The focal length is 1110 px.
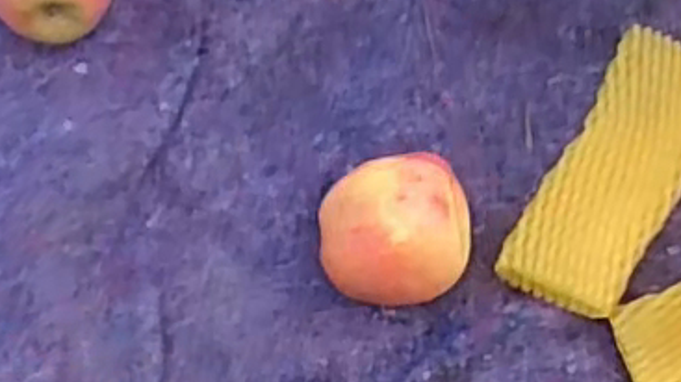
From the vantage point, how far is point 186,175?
0.585 metres

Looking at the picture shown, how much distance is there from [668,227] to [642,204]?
3.3 cm

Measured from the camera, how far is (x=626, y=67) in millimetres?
565

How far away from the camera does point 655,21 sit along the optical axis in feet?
1.933

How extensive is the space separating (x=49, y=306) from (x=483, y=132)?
0.234 m

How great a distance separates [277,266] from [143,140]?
3.80 inches

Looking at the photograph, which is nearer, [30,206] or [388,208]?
[388,208]

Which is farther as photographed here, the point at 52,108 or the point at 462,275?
the point at 52,108

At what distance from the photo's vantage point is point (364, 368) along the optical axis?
53.6cm

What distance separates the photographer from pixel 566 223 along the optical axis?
523 millimetres

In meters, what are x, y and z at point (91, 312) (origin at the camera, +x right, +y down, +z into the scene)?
(-0.123, 0.060, 0.555)

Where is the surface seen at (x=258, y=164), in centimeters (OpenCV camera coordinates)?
(-4.3, -1.4, 58.5)

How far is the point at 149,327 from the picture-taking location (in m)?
0.559

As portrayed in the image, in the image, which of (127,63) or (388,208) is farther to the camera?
(127,63)

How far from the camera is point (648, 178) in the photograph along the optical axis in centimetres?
52.8

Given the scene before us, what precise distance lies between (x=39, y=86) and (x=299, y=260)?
0.559 ft

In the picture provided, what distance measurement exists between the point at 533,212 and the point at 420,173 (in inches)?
2.60

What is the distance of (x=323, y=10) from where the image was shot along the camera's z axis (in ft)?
1.935

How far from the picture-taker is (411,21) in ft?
1.892

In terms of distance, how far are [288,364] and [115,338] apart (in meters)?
0.089

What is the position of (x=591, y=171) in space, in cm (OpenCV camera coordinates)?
(12.2, -1.0, 53.6)
